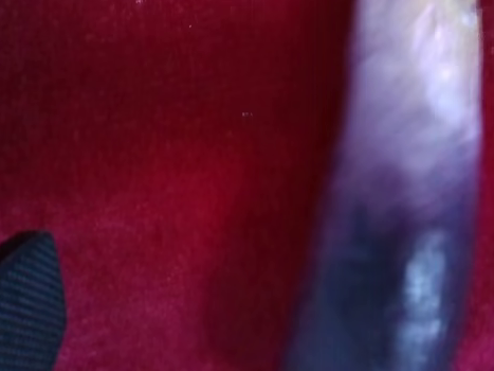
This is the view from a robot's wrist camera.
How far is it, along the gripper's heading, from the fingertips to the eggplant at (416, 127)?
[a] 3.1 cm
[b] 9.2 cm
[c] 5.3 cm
c
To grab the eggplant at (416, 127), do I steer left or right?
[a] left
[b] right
b
